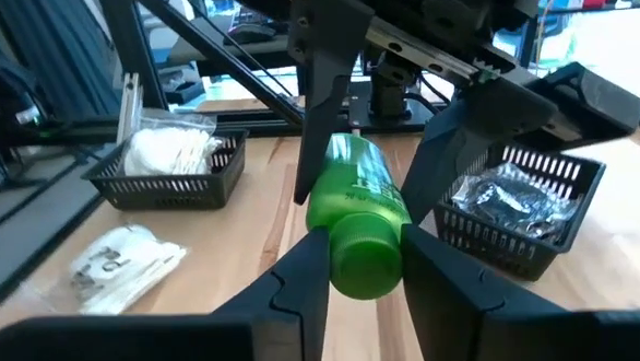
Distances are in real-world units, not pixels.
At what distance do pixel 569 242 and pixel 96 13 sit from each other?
10.125ft

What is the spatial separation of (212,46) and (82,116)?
1.047ft

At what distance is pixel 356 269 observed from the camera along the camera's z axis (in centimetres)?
10.1

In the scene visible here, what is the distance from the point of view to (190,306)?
29.2 cm

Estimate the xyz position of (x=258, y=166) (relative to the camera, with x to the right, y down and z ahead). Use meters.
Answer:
(-0.081, -0.018, 0.478)

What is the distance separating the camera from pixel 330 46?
0.131 meters

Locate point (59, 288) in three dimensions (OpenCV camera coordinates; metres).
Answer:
(-0.228, 0.094, 0.321)

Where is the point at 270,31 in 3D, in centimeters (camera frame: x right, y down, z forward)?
(-11.7, -35.6, 84.7)

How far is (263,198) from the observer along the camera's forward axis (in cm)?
41.4

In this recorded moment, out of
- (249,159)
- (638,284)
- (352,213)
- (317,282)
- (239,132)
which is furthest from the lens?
(249,159)

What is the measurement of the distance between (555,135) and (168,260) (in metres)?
0.303

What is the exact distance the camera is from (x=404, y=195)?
0.494 feet

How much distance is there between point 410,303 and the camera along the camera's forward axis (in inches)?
3.64

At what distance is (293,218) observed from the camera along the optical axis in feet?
1.247

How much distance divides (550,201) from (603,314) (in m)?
0.333

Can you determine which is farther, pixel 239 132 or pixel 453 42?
pixel 239 132

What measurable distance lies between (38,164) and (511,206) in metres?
2.928

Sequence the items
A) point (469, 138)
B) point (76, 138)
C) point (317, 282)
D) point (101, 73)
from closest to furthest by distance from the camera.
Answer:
point (317, 282) → point (469, 138) → point (76, 138) → point (101, 73)

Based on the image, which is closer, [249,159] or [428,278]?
[428,278]

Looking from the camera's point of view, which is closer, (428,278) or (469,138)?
(428,278)

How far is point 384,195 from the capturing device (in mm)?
120

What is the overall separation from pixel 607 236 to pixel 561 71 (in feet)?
0.853

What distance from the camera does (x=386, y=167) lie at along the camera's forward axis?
149 mm
